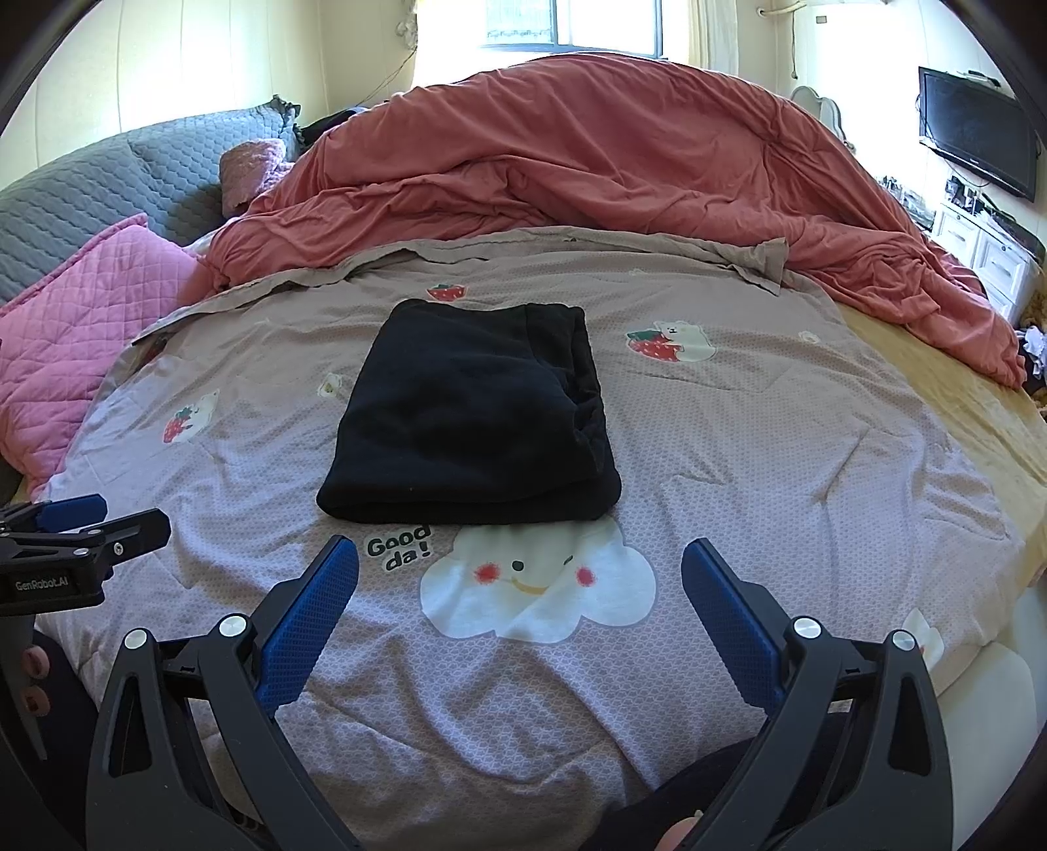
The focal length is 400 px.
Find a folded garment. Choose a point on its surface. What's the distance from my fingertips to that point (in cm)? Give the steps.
Where the fingertips would meet: at (523, 540), depth ≈ 12.9 cm
Folded garment: at (472, 412), depth ≈ 26.5 cm
Forward = object depth − fingertip depth = 26.5 − 12.9 = 13.6 cm
Right of the fingertips ≈ -3.3 cm
Down from the fingertips ≈ -4.9 cm
Distance = √(forward² + right² + down²) = √(13.6² + (-3.3)² + (-4.9)²) = 14.8 cm
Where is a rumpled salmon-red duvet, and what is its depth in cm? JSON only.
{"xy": [589, 163], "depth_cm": 61.0}
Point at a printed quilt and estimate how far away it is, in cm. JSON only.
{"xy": [752, 458], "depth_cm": 27.8}
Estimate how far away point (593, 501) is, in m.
0.247
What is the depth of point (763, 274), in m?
0.554
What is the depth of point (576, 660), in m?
0.182
